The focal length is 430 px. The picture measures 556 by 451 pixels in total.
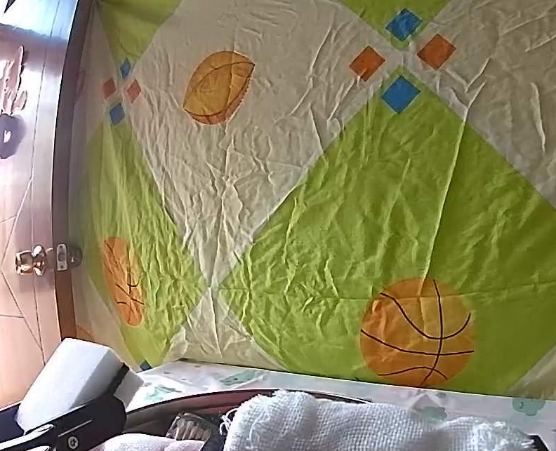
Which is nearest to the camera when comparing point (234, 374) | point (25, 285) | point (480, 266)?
point (480, 266)

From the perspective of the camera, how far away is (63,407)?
0.167 m

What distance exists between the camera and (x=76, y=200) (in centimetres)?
88.7

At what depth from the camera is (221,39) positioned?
665 millimetres

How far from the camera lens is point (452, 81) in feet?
1.516

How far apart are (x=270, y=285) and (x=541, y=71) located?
0.447m

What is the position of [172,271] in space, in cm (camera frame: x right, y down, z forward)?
(-17.8, 7.0, 71.0)

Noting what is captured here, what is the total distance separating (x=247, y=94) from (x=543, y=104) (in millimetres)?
403

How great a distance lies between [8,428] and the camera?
175mm

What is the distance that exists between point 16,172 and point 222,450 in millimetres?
1102

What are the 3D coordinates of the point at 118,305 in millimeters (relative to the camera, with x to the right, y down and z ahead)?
(-328, 144, 824)

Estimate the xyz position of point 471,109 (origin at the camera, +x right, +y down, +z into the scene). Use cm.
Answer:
(21.1, -14.3, 44.9)

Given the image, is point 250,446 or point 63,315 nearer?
point 250,446

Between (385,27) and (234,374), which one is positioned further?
(234,374)

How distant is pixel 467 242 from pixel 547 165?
128 mm

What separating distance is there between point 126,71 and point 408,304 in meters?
0.709

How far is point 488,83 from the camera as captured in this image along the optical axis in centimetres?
43.8

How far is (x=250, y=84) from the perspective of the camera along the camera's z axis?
24.59 inches

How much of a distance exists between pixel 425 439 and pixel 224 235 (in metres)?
0.571

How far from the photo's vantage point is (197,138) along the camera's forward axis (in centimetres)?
68.1

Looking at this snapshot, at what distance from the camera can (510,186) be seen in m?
0.423

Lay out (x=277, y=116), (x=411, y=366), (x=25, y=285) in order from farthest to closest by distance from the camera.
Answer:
(x=25, y=285), (x=277, y=116), (x=411, y=366)

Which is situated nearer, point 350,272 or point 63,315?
point 350,272
